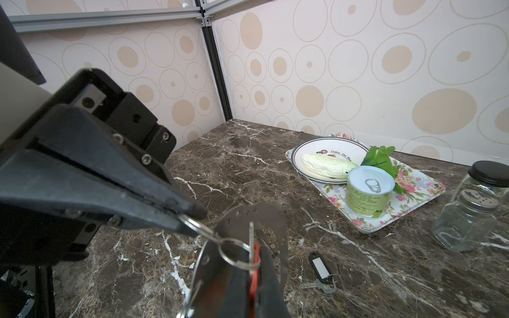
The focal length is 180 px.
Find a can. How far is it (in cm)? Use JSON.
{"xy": [370, 183], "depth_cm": 32.5}
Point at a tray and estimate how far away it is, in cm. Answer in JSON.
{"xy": [423, 188], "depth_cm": 37.0}
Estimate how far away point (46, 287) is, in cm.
33.3
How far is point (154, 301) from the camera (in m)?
0.288
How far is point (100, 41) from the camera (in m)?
0.529
